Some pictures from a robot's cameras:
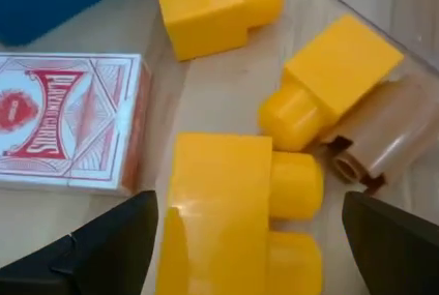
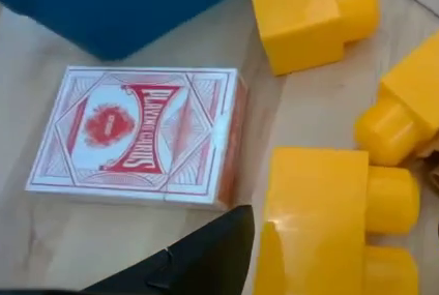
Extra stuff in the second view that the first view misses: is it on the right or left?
left
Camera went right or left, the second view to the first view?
right
